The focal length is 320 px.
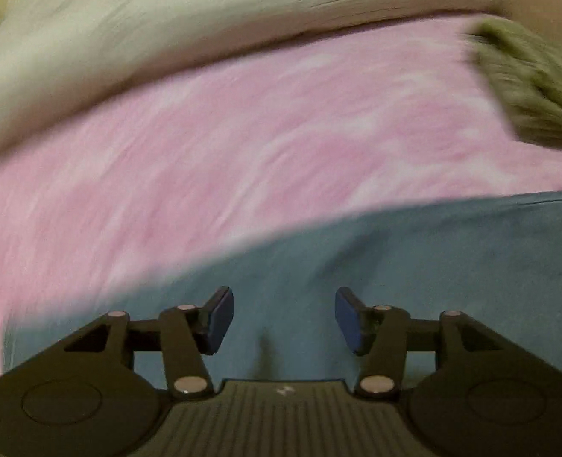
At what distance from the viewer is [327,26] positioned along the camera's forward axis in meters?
0.384

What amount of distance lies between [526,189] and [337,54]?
0.269 m

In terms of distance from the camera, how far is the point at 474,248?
0.644 ft

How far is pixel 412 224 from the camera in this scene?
21.4 centimetres

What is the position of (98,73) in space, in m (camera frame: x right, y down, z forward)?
(-0.244, -0.202, 0.335)

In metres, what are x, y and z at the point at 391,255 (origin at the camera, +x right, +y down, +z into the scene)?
(0.074, 0.018, 0.204)

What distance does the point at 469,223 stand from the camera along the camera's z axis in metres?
0.207

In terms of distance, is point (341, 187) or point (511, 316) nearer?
point (511, 316)

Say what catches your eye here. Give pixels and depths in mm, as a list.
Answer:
- olive garment [547, 85]: 222 mm
- pink floral bedspread [226, 149]: 275 mm

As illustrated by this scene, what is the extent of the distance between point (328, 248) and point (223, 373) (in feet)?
0.345

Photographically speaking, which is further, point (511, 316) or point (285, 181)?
point (285, 181)

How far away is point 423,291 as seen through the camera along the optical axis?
0.187 m

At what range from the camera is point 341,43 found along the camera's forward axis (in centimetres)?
36.6

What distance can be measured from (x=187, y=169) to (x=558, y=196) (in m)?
0.337

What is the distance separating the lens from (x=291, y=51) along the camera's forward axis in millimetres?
363

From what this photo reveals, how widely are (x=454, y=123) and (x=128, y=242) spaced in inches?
12.28

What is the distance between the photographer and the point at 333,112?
0.948 feet

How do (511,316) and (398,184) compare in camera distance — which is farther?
(398,184)
